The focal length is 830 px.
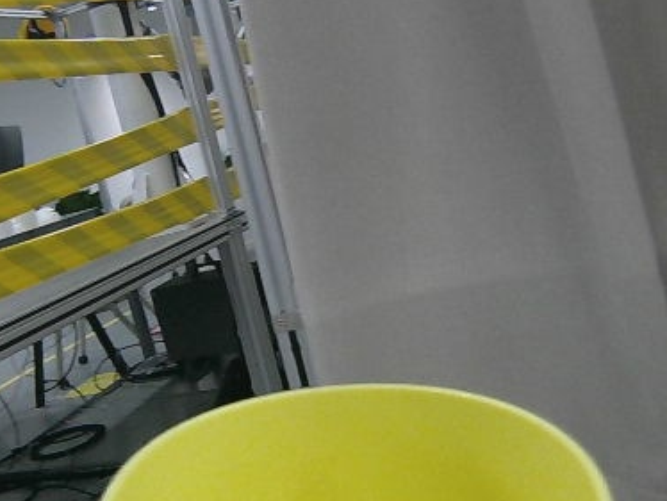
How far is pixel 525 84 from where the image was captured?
76.5 centimetres

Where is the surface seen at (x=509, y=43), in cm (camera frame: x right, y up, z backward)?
(16.1, 19.0, -76.4)

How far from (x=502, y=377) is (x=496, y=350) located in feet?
0.093

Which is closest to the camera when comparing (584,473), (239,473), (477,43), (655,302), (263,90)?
(584,473)

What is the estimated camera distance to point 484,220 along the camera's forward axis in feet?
2.688

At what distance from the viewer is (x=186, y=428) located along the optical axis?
141 mm

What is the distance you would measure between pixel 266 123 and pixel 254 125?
0.053m

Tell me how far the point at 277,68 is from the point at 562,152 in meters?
0.287

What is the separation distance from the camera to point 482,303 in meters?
0.839

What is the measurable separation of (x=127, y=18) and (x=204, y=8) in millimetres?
1400

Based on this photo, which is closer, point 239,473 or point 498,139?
point 239,473

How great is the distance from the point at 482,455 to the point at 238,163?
30.54 inches

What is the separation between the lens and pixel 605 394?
78.9 centimetres

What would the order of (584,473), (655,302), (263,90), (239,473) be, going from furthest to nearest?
(263,90)
(655,302)
(239,473)
(584,473)

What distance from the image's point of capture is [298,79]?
2.707 ft

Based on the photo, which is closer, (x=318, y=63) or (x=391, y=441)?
(x=391, y=441)

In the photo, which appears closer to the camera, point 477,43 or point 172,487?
point 172,487

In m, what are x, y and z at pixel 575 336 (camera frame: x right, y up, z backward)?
(0.228, -0.081, -0.797)

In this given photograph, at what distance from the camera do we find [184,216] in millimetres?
2110

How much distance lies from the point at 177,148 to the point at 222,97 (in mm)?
1269

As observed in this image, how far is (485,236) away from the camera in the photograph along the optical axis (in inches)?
32.43

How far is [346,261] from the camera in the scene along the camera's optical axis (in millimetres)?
857

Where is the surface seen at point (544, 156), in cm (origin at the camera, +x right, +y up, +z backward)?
(19.5, 8.8, -77.4)
